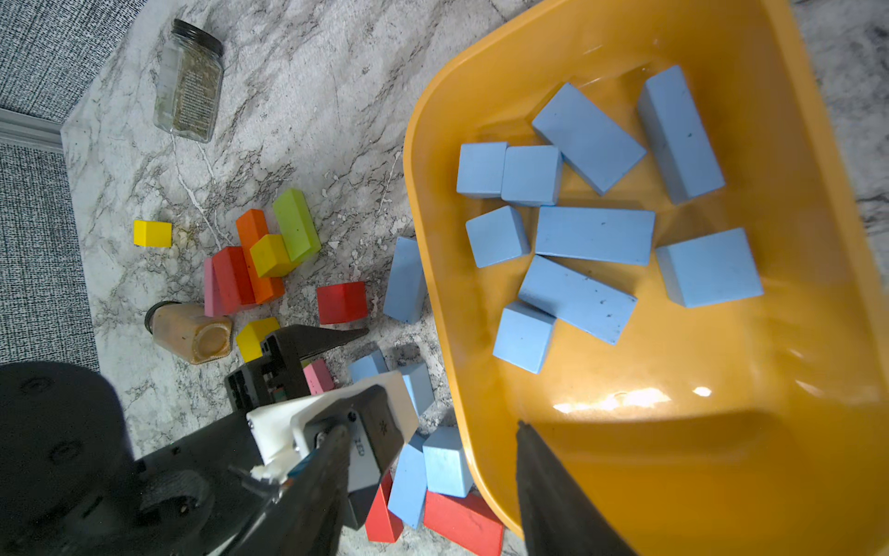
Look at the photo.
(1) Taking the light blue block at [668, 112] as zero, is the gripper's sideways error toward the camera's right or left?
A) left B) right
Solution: A)
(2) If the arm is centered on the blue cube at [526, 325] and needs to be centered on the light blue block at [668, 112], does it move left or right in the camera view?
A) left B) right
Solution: B)
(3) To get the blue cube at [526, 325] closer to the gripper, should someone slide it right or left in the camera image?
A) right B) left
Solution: B)
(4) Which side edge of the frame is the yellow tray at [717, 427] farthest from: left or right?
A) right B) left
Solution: B)
